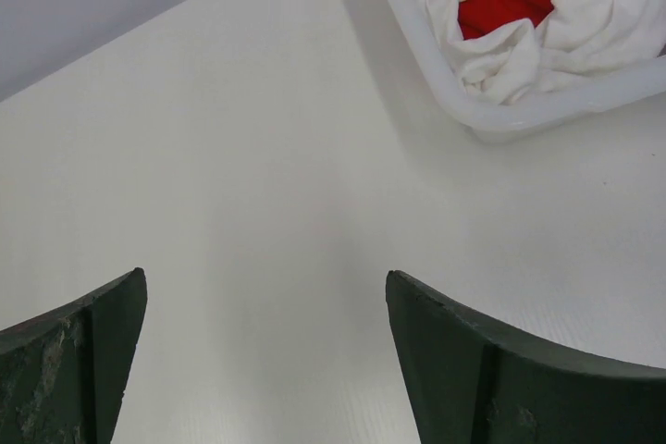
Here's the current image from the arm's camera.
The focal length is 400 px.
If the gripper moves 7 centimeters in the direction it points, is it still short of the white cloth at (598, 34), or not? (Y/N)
Y
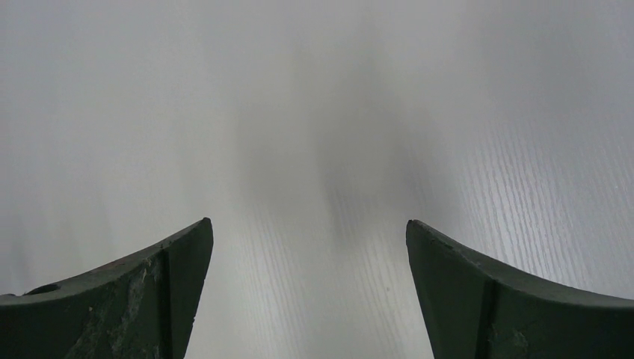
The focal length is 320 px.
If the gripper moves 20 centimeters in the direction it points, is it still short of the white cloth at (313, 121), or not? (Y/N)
N
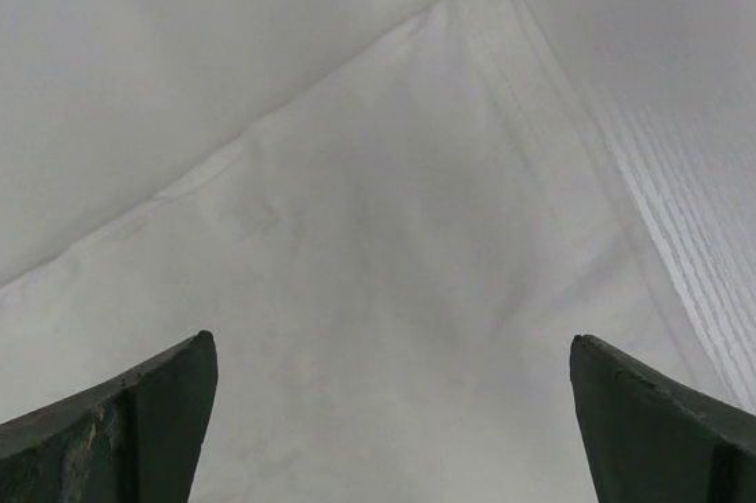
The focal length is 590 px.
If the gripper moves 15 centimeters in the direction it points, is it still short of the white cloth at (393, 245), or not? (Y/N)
N
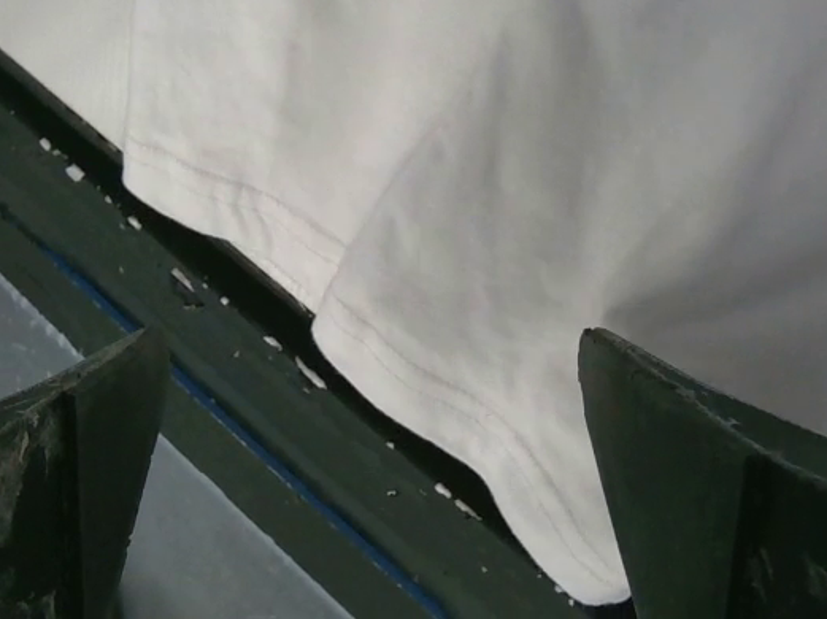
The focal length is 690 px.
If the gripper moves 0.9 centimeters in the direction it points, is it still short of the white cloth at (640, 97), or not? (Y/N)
Y
